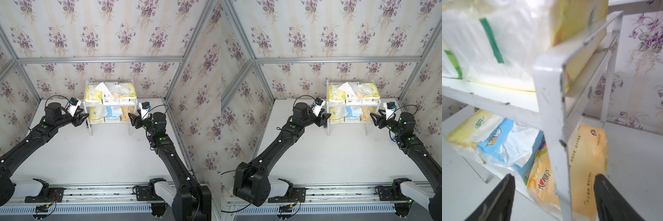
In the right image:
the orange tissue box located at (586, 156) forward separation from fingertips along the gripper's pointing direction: 0.07 meters
